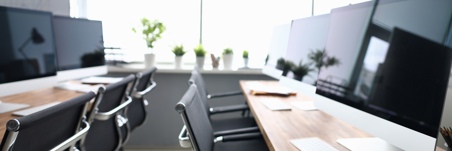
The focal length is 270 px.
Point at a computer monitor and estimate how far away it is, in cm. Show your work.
Position in the image: (303, 51)
Edges: (296, 90), (313, 16)
Span in pixels = √((313 − 296)² + (90 − 16)²) = 76 px
True span ≈ 47.9 cm
Distance = focal length × true span ÷ span in pixels = 270 × 47.9 ÷ 76 = 170.2 cm
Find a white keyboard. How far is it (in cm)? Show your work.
Position in the image: (34, 109)
Edges: (12, 114), (60, 102)
Span in pixels = √((60 − 12)² + (114 − 102)²) = 49 px
True span ≈ 25.6 cm
Distance = focal length × true span ÷ span in pixels = 270 × 25.6 ÷ 49 = 141.1 cm
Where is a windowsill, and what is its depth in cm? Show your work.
Position in the image: (181, 70)
Edges: (108, 67), (261, 71)
Span in pixels = √((261 − 108)² + (71 − 67)²) = 153 px
True span ≈ 162.5 cm
Distance = focal length × true span ÷ span in pixels = 270 × 162.5 ÷ 153 = 286.8 cm
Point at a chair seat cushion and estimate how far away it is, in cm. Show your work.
Position in the image: (232, 123)
Edges: (212, 125), (255, 121)
Span in pixels = √((255 − 212)² + (125 − 121)²) = 43 px
True span ≈ 33.1 cm
Distance = focal length × true span ÷ span in pixels = 270 × 33.1 ÷ 43 = 207.8 cm
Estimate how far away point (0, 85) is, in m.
1.433
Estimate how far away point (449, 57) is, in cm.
86.6
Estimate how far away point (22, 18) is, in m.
1.583
